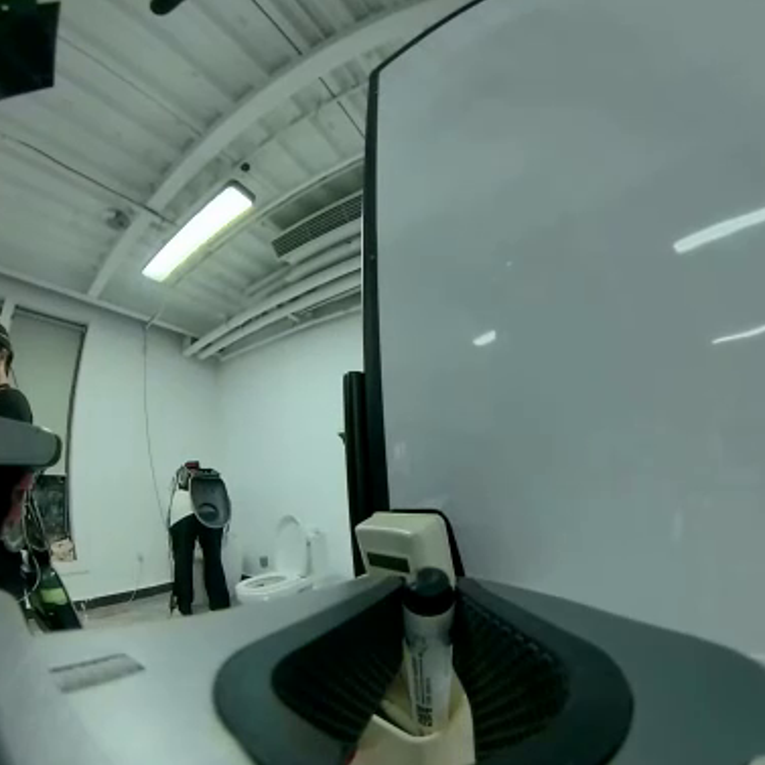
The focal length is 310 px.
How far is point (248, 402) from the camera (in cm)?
292.6
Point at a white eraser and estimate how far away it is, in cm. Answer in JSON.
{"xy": [402, 542], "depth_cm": 16.6}
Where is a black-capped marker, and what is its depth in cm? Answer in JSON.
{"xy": [427, 644], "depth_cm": 9.6}
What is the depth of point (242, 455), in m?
2.91
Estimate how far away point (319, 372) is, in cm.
257.7
